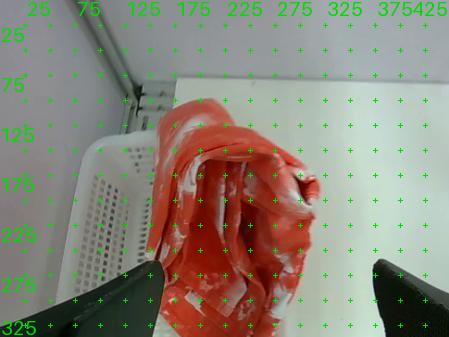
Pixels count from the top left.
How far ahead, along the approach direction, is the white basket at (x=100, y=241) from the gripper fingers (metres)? 0.201 m
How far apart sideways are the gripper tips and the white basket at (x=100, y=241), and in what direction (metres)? 0.214 m to the left
